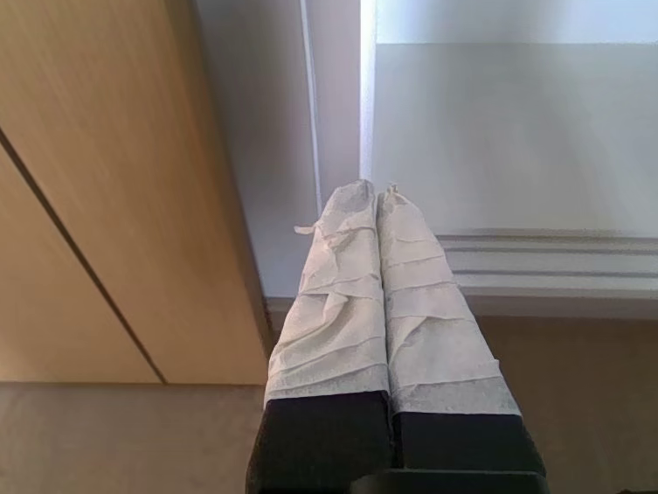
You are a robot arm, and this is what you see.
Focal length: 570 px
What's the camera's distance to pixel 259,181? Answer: 60.1 cm
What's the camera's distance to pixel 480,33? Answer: 106.6 cm
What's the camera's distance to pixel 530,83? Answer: 100.8 cm
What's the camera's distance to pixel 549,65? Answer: 103.6 cm
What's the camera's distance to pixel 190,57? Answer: 36.1 cm
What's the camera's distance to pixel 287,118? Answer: 53.0 cm
